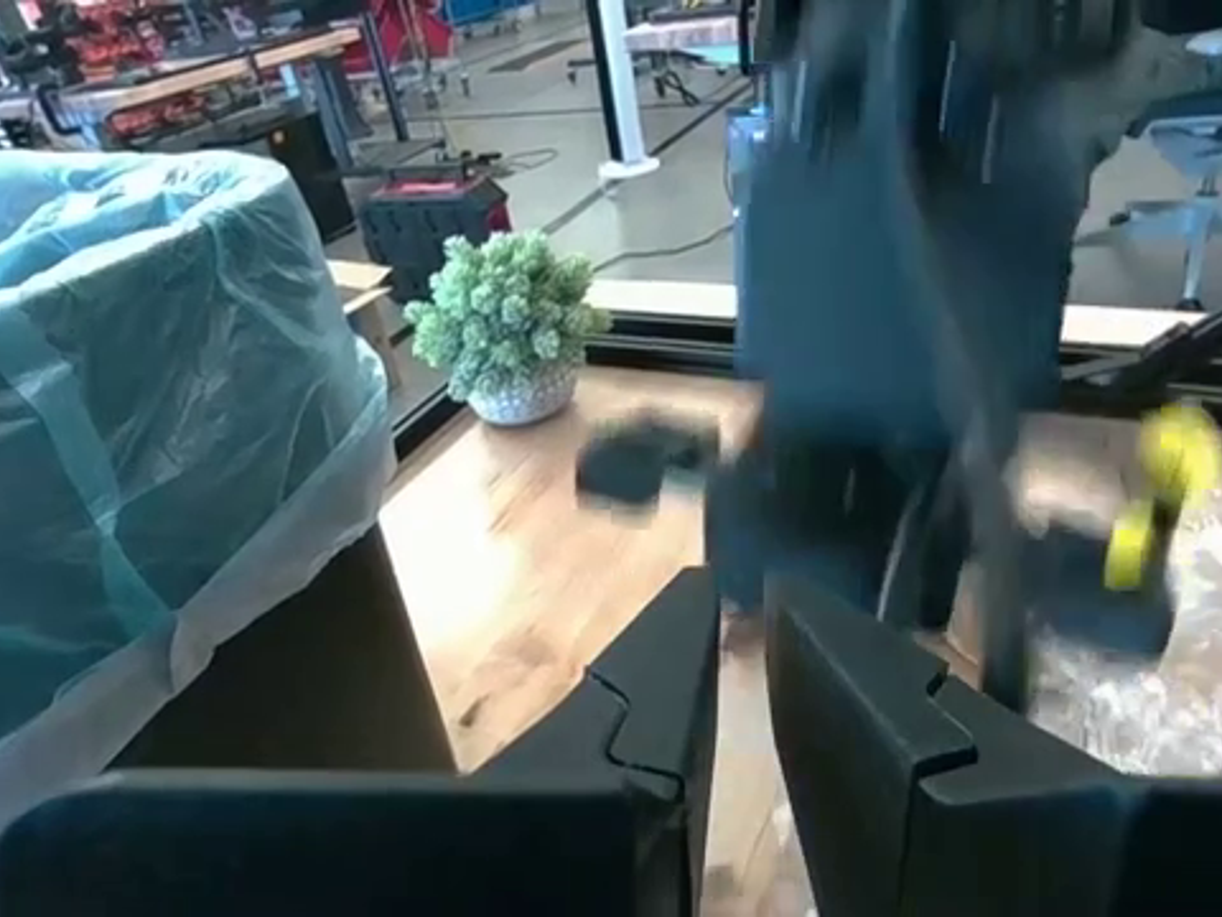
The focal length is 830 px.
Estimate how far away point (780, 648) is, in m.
0.093
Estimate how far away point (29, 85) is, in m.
2.943
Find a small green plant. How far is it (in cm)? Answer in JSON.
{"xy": [507, 319], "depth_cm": 59.0}
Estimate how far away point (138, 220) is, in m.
0.251
